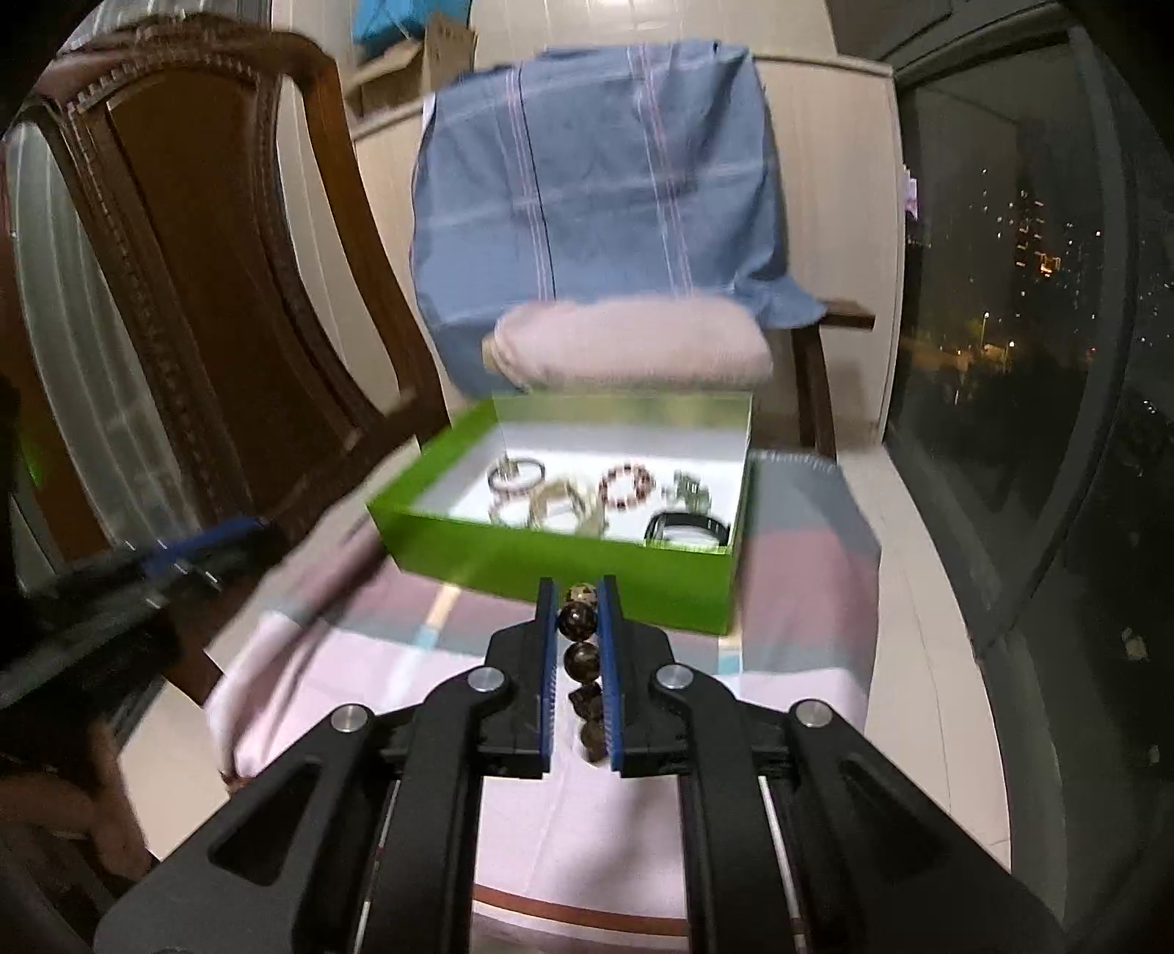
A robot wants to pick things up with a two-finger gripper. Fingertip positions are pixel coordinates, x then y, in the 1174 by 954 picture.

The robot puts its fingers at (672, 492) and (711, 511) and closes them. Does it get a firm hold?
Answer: No

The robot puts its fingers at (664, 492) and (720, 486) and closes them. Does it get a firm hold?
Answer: Yes

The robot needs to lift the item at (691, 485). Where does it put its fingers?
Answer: [[671, 482], [710, 498]]

